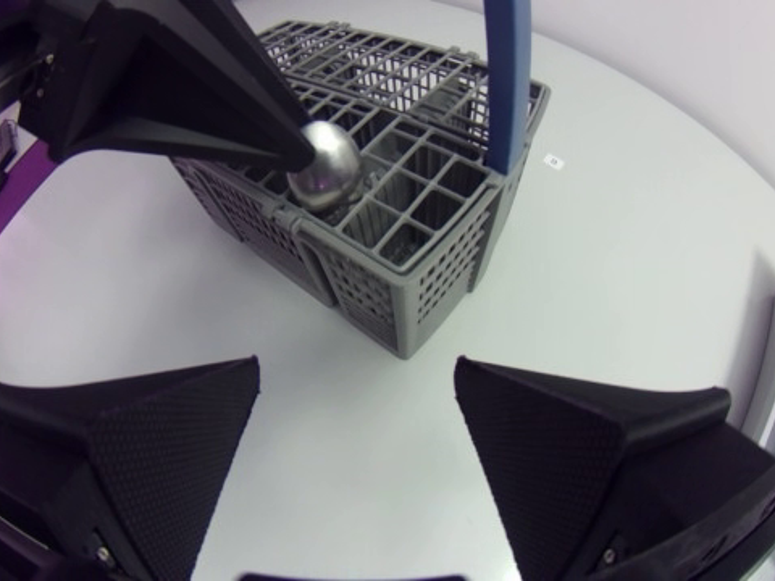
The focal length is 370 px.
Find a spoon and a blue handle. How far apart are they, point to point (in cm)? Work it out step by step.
Spoon: at (323, 165), depth ~ 12.7 cm
Blue handle: at (507, 89), depth ~ 10.8 cm
Gap in the image plane ~ 6.8 cm
Depth gap = 12.7 - 10.8 = 1.9 cm
Total distance = sqrt(gap in the image plane**2 + depth gap**2) = sqrt(6.8**2 + 1.9**2) = 7.1 cm
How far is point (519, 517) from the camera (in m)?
0.06
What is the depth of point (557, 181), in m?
0.28
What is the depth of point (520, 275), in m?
0.24
